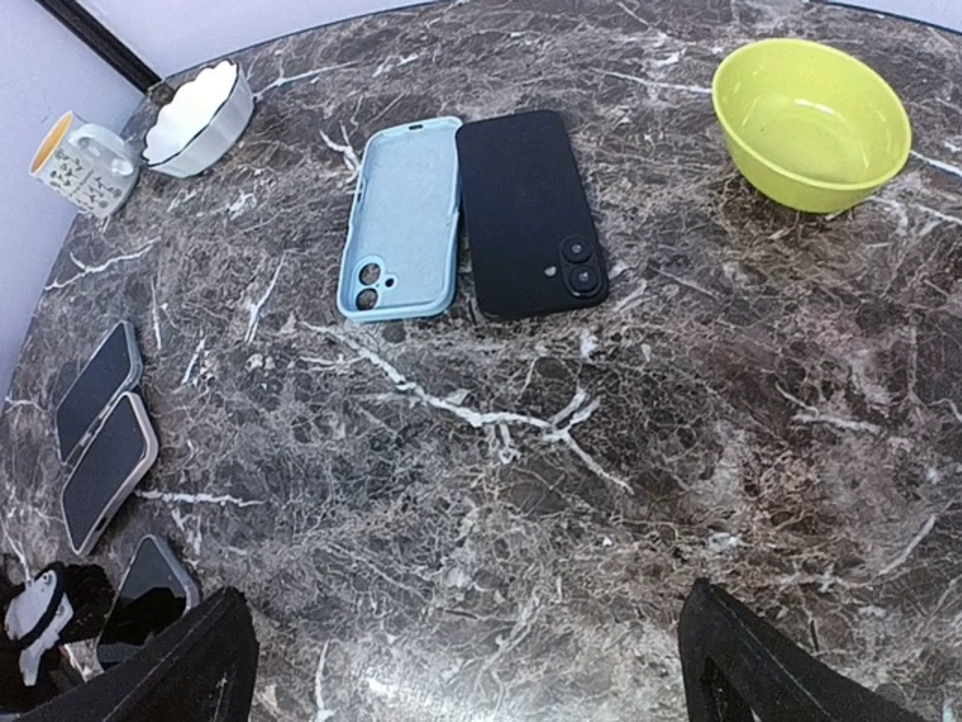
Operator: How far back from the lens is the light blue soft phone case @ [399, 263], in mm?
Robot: Approximately 314 mm
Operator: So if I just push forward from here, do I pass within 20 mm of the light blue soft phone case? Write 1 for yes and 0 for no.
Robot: 0
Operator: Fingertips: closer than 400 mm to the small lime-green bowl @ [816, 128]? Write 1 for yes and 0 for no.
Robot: 1
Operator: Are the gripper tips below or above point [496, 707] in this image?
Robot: Above
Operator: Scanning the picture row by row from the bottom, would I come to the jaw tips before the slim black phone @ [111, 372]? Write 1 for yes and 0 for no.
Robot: 1
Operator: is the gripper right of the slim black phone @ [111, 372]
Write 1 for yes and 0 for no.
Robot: 1
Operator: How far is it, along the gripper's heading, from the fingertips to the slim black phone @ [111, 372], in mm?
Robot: Approximately 281 mm
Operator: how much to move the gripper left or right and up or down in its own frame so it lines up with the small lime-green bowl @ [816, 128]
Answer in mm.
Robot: Right: 208 mm; up: 111 mm
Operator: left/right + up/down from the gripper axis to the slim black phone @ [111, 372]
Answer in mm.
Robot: Left: 319 mm; down: 87 mm
